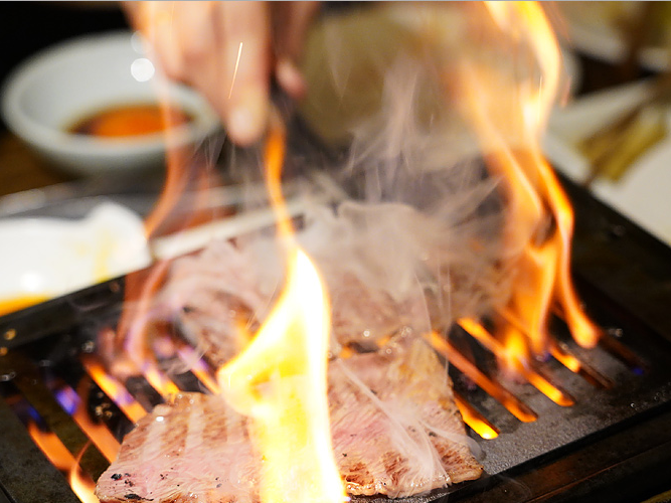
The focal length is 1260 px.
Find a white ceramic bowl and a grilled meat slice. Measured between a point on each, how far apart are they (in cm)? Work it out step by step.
White ceramic bowl: at (94, 92), depth: about 69.7 cm
Grilled meat slice: at (364, 439), depth: about 37.3 cm
Offset in the image plane: about 21.2 cm
Depth offset = 69.7 - 37.3 = 32.4 cm
Total distance = sqrt(offset in the image plane^2 + depth offset^2) = sqrt(21.2^2 + 32.4^2) = 38.7 cm
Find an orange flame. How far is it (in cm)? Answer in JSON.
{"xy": [291, 387], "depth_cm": 38.6}
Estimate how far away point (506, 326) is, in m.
0.418
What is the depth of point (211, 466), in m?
0.365
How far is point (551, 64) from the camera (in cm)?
45.3
